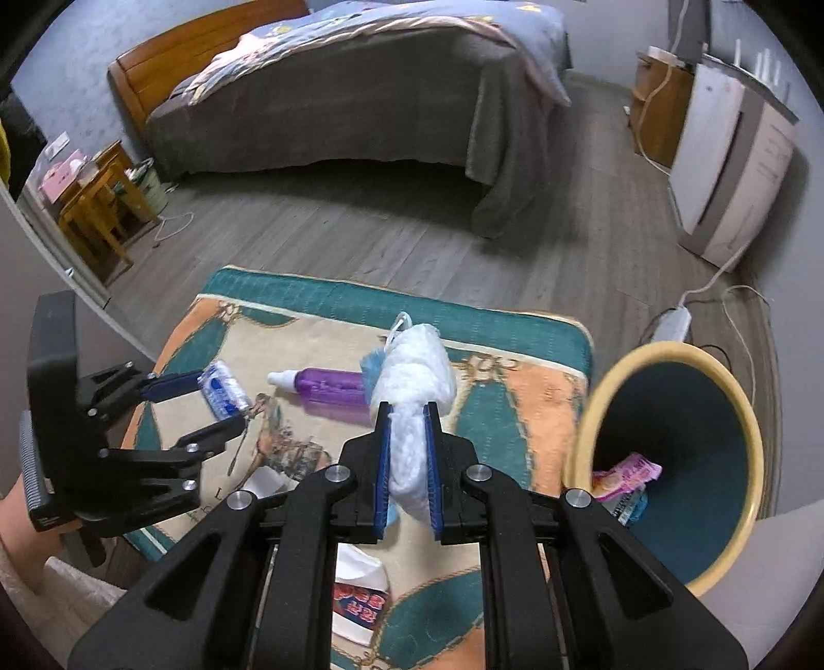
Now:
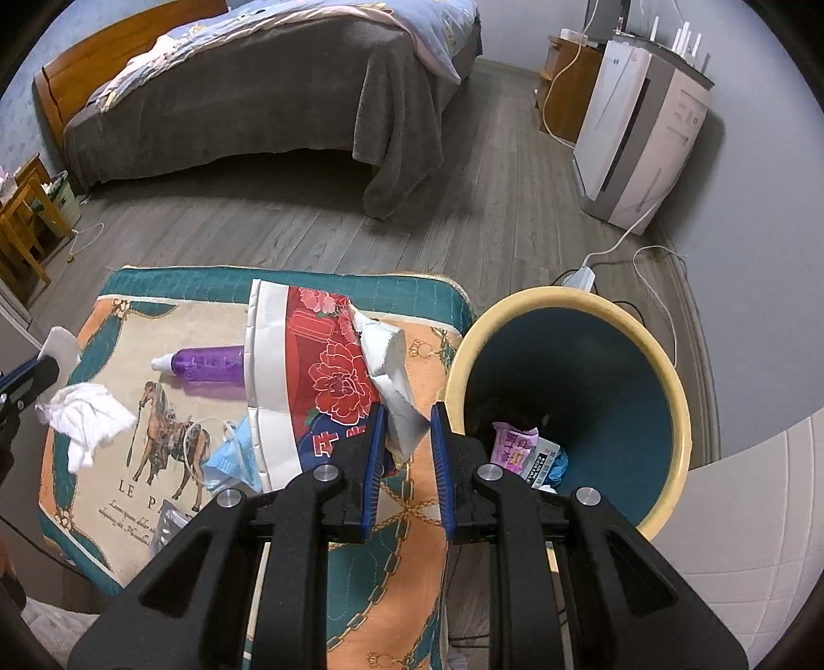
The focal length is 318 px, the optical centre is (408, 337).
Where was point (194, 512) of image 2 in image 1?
hidden
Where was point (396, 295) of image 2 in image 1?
[533, 337]
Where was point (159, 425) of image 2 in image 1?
[272, 440]
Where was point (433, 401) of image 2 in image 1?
[563, 447]
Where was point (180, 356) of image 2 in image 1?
[305, 375]
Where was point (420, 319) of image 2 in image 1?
[554, 363]
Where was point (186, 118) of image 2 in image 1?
[284, 118]
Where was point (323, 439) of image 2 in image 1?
hidden
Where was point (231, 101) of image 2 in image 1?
[334, 105]
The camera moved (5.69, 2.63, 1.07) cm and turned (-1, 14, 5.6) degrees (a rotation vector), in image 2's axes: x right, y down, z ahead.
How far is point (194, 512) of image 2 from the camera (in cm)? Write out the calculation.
Match in image 1: hidden, so can't triangulate
Depth by eye: about 19.6 cm
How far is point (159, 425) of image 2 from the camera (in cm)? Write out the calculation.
Match in image 1: (272, 440)
Lens distortion: too large to triangulate
Depth by eye: about 23.3 cm
